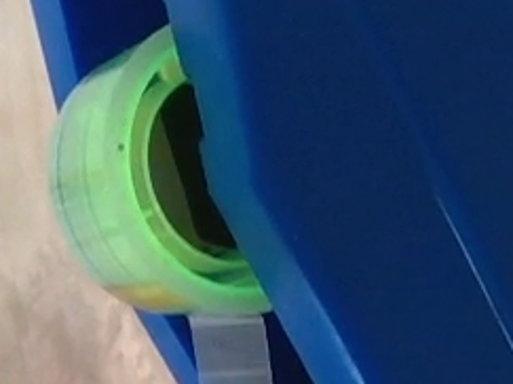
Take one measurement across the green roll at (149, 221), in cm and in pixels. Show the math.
Real span: about 3.5 cm
Opposite edges: (95, 71), (183, 313)
Span in pixels = sqrt((183 - 95)^2 + (313 - 71)^2) = 258 px
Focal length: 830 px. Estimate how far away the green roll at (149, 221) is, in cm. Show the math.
Distance from the camera = focal length * real span / span in pixels = 830 * 3.5 / 258 = 11.3 cm
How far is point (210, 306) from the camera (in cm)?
11.2
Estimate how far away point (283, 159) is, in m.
0.100
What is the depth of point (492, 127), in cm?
11.5
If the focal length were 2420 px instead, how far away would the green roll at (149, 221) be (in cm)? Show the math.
Distance from the camera = focal length * real span / span in pixels = 2420 * 3.5 / 258 = 32.8 cm
